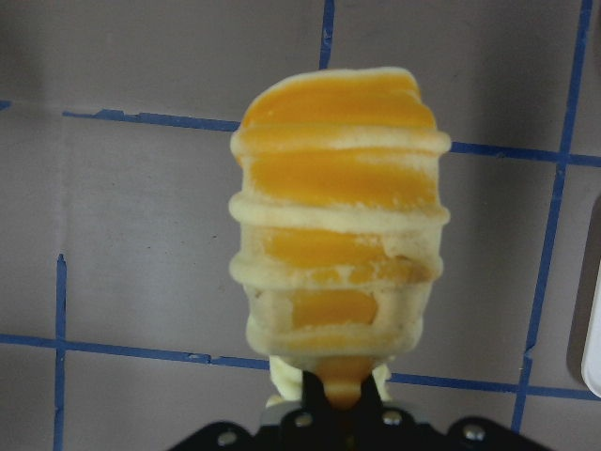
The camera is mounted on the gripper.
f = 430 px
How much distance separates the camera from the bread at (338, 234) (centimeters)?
About 13.9 cm
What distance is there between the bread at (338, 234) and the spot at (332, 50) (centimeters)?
About 31.9 cm
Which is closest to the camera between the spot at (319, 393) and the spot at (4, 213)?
The spot at (319, 393)
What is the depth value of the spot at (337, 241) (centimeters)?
About 13.9 cm
